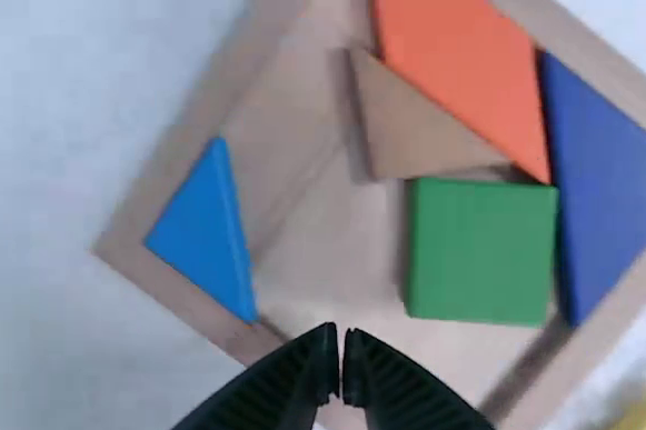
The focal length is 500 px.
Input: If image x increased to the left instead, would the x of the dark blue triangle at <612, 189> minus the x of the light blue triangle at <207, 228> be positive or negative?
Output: negative
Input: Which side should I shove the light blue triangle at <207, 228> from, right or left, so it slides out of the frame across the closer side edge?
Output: right
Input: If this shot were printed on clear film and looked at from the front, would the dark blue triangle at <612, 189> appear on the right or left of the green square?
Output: right
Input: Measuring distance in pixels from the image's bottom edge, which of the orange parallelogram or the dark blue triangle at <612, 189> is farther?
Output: the orange parallelogram
